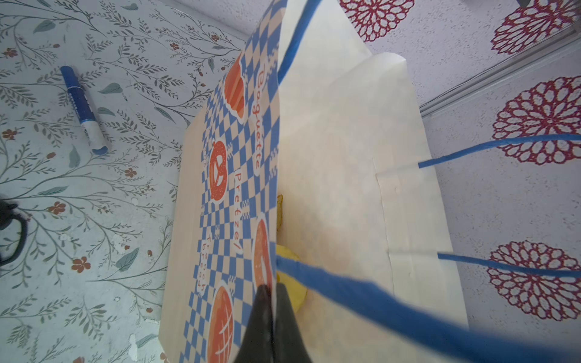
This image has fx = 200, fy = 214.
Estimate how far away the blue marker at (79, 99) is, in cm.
28.4
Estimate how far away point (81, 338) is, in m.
0.25
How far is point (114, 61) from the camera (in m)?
0.34
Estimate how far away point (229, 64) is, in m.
0.44
